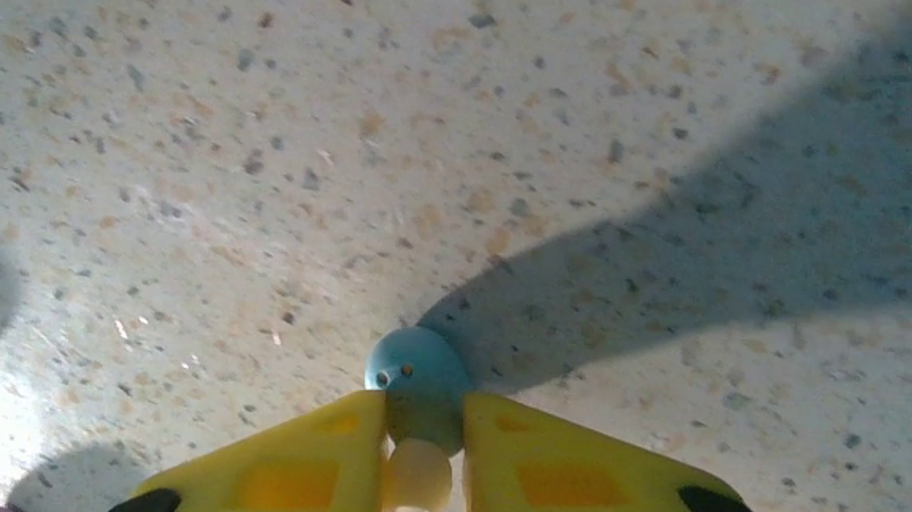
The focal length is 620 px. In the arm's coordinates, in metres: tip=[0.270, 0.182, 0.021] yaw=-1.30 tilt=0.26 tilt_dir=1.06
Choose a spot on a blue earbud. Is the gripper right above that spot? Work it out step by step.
Blue earbud: pixel (414, 370)
Spot straight below the gripper: (426, 419)
Gap right in the picture ≈ -0.003 m
Gap up in the picture ≈ 0.006 m
Picture right, in the arm's axes = (cos(yaw), sin(yaw)) = (cos(-1.30), sin(-1.30)) = (0.267, -0.964)
Picture up, in the arm's axes = (-sin(yaw), cos(yaw)) = (0.964, 0.267)
Move = gap right × picture right + gap up × picture up = -0.003 × (0.267, -0.964) + 0.006 × (0.964, 0.267) = (0.005, 0.004) m
Goal = tip + move = (0.270, 0.182) + (0.005, 0.004) = (0.275, 0.186) m
Distance to move = √(0.005² + 0.004²) = 0.006 m
Lined up (within 0.02 m)? 0.006 < 0.02, so yes
